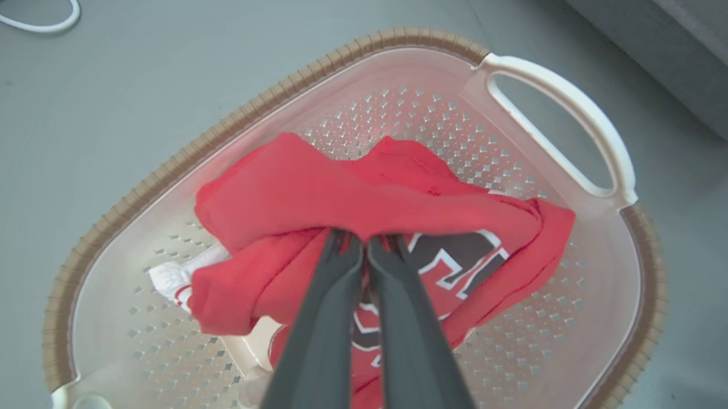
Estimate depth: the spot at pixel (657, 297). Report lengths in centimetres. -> 15.7 cm.
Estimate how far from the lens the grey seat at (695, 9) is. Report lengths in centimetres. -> 22.4 cm.
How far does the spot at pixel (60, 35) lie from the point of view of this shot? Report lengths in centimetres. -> 36.1 cm.
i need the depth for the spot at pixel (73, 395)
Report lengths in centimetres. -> 16.0 cm.
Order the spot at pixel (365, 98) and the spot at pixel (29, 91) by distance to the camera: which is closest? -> The spot at pixel (365, 98).
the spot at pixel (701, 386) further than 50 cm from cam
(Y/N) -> N.
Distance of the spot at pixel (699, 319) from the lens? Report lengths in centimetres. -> 29.5 cm.
